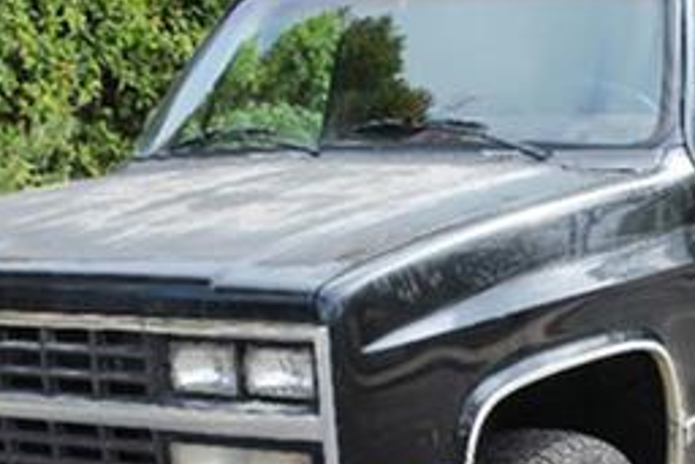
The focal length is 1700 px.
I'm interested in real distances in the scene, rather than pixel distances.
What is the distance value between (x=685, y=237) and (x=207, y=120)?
1627 mm

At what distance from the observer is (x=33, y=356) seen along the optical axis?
3.67 metres

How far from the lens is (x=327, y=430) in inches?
129

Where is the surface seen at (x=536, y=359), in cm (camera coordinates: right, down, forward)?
(41, 28, 370)

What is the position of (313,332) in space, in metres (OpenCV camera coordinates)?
(-0.06, 0.19, 3.25)

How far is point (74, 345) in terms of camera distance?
3.59 m

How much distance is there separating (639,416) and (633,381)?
0.33 feet

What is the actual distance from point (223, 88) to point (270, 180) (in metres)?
0.91

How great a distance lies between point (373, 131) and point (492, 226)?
1.13 metres

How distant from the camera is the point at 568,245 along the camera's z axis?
3.89m

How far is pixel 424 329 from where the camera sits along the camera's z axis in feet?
11.3

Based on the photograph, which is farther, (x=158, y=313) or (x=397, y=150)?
(x=397, y=150)

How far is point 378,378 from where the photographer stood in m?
3.32

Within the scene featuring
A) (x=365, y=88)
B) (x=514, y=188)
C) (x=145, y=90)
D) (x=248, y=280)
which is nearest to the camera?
(x=248, y=280)

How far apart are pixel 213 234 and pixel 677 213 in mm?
1264

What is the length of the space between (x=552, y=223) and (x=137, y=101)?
875 centimetres

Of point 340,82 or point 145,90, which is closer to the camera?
point 340,82

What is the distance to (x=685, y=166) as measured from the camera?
4411mm

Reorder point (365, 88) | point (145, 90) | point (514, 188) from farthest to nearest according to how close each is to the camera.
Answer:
point (145, 90) > point (365, 88) > point (514, 188)

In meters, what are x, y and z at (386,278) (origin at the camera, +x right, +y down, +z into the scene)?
(0.08, 0.09, 3.39)

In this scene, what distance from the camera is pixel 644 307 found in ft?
13.4

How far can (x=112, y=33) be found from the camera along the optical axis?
12.0 metres

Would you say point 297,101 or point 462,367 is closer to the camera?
point 462,367
